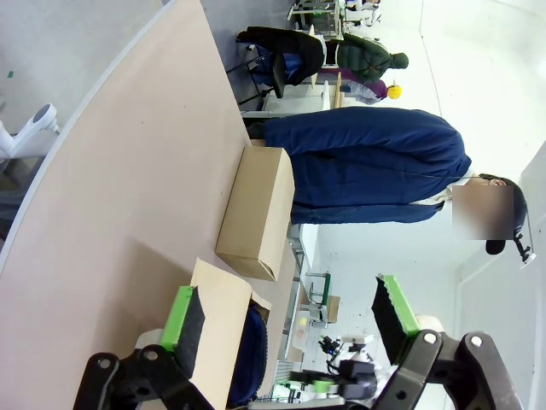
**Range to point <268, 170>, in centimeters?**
60.2 centimeters or so.

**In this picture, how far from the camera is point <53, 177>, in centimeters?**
22.3 centimeters from the camera.

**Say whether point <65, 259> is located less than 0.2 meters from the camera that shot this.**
no

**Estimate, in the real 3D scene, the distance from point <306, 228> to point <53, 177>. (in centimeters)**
Around 148.0 centimeters, point to point.

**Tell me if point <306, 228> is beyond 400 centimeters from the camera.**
no

